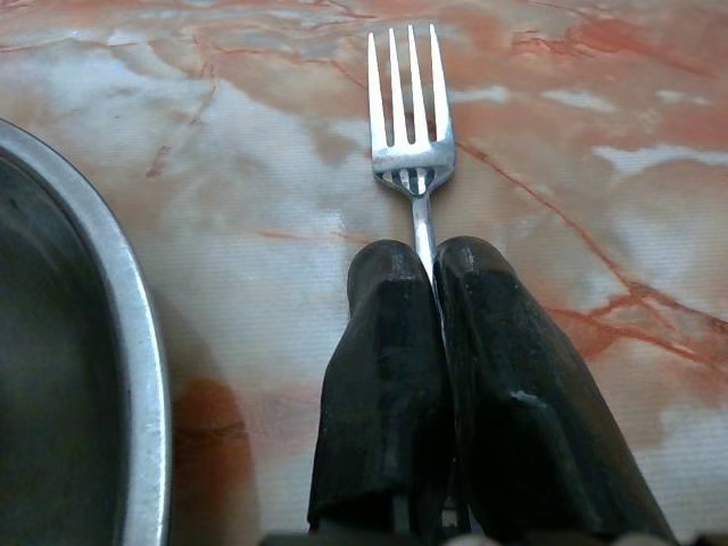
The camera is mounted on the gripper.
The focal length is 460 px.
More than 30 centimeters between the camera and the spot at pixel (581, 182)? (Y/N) N
